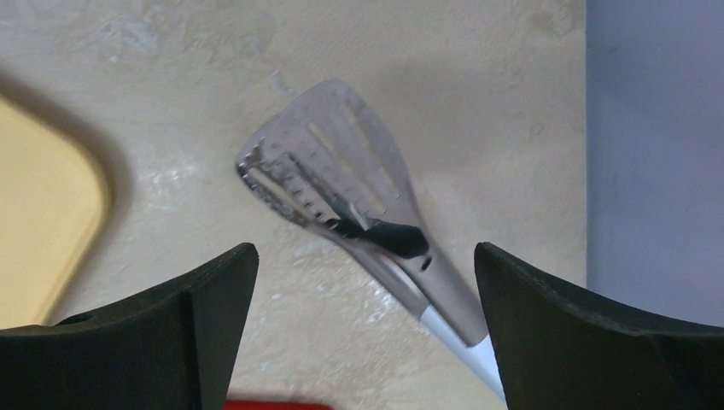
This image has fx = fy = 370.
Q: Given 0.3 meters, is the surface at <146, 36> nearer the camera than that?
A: yes
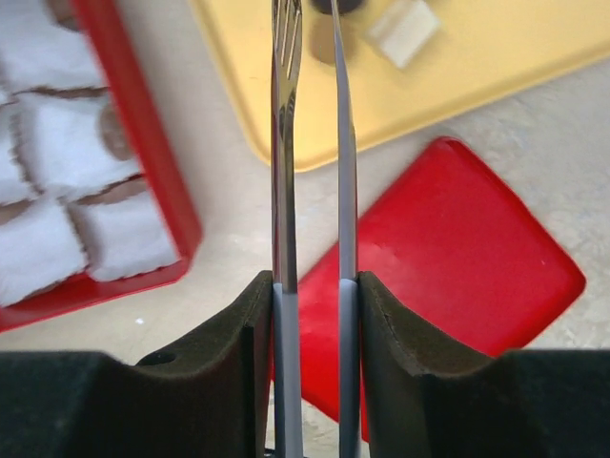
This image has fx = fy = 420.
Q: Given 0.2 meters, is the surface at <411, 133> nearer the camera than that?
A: no
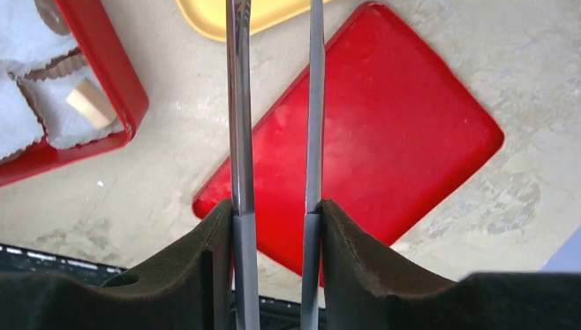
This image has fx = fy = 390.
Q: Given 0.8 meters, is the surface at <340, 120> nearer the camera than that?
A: yes
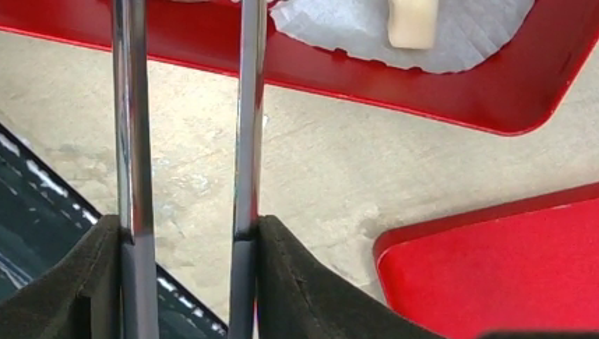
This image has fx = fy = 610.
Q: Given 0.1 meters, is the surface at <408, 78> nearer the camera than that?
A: no
